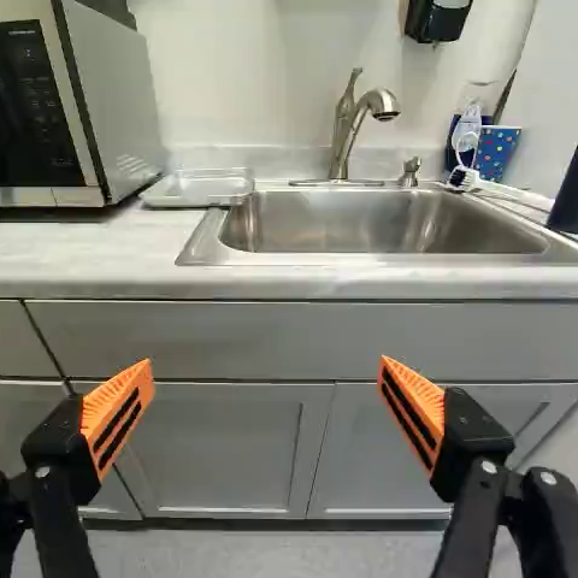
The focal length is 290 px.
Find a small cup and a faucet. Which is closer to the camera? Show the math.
Small cup: pixel (499, 141), depth ≈ 66.4 cm
Faucet: pixel (378, 102), depth ≈ 53.1 cm
Depths: 53.1 < 66.4
Closer to the camera: faucet
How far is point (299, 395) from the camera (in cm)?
47.6
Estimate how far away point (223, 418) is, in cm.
50.3
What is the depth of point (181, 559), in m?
0.76
